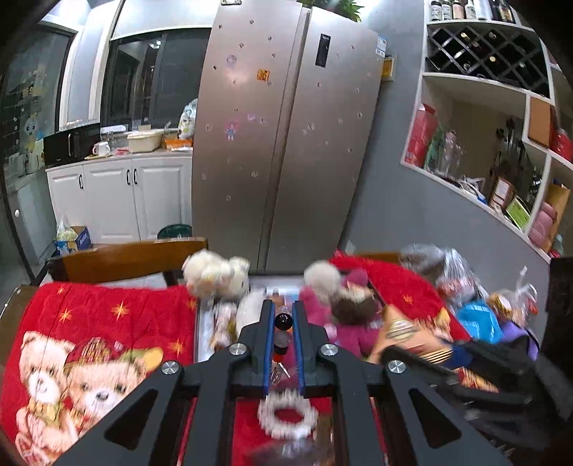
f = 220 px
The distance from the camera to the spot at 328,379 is 68 mm.
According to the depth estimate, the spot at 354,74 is 816 mm from the camera.
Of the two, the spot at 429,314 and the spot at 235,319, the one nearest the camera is the spot at 235,319.
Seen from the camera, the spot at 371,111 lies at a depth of 951 mm.
